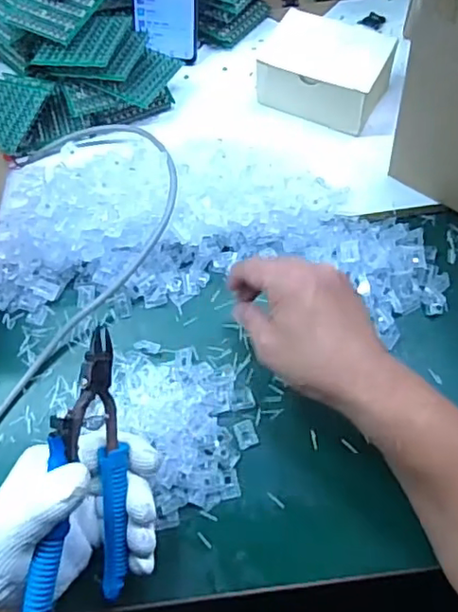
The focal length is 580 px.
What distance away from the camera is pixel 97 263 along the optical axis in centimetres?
54.1

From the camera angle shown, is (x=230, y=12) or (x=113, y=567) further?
(x=230, y=12)

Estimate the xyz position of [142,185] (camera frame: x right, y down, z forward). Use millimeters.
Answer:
(-83, -115, 544)

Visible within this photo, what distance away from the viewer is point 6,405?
51.0 centimetres

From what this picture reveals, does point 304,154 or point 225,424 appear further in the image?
point 304,154

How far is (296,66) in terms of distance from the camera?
1.856 feet

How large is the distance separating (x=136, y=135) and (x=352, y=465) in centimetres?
38.3

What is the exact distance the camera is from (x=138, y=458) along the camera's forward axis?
1.410ft

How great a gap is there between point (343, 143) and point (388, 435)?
0.317 metres

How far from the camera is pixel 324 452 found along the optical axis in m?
0.494

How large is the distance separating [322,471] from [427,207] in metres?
0.269

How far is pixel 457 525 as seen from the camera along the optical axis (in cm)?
40.4

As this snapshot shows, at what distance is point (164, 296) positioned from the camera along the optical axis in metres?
0.544

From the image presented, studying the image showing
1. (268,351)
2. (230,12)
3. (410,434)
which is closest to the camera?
(410,434)

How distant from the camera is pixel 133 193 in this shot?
1.774ft

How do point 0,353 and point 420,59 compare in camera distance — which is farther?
point 0,353

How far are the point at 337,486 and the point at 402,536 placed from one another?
2.24 inches

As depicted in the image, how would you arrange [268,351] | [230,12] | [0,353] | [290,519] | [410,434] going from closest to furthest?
[410,434], [268,351], [290,519], [0,353], [230,12]

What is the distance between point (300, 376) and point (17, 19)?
0.476 meters

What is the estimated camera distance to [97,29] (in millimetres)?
579

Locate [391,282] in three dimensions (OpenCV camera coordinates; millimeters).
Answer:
(145, -22, 531)

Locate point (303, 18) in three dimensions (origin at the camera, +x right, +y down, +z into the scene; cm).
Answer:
(7.8, -30.3, 58.9)

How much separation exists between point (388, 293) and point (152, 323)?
0.702 ft
